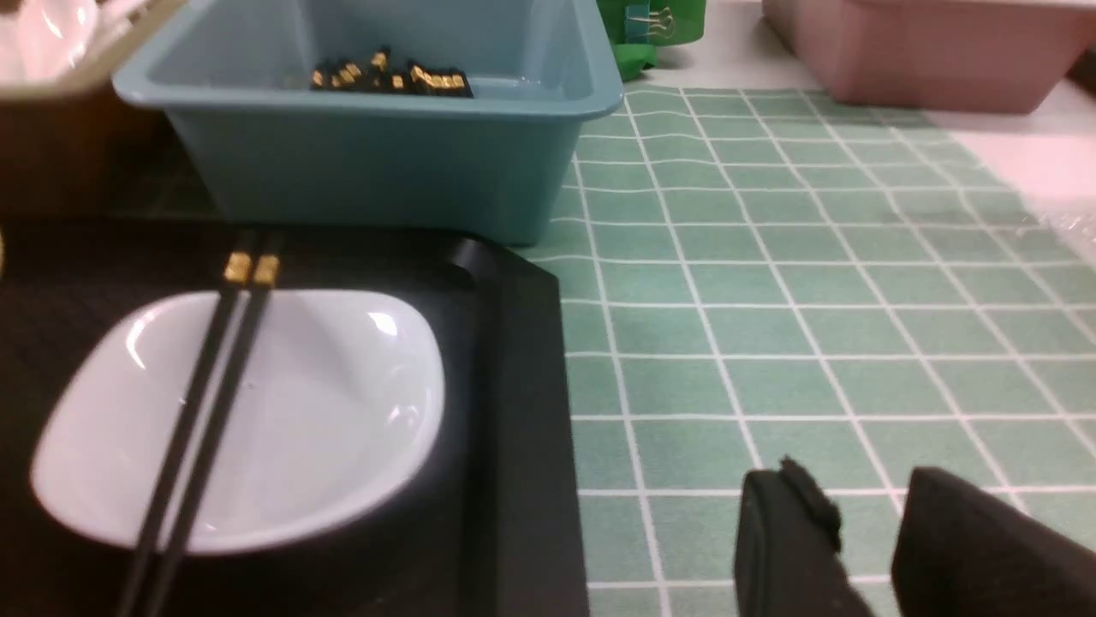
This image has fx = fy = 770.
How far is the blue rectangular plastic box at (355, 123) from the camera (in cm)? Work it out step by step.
Real span ≈ 18.1 cm
Edge pixels: (171, 123), (583, 123)
Apparent span = 583 - 171 = 412 px
Distance from the camera = focal length · real span / apparent span = 770 · 18.1 / 412 = 33.8 cm
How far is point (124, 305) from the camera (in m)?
0.353
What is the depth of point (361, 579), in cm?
25.4
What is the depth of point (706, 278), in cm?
41.2
